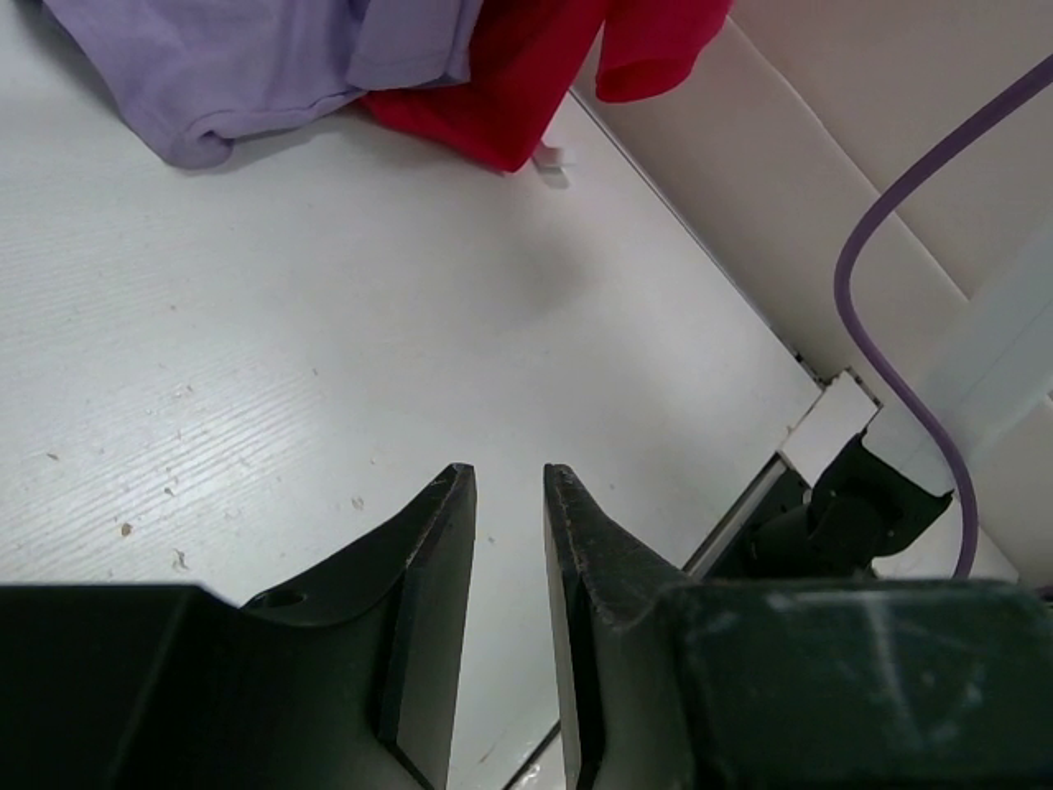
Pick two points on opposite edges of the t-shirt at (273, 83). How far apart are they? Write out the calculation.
True size ≈ 23.6 cm
Opposite edges: (107, 83), (454, 83)
Apparent size = 454 − 107 = 347 px
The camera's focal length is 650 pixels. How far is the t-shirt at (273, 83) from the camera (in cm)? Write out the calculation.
Depth = focal length × true size / apparent size = 650 × 23.6 / 347 = 44.2 cm
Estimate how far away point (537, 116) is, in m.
0.538
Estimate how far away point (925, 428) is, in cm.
35.6
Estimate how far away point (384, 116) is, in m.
0.492
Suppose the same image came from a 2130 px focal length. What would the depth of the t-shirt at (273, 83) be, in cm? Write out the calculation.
Depth = focal length × true size / apparent size = 2130 × 23.6 / 347 = 144.9 cm
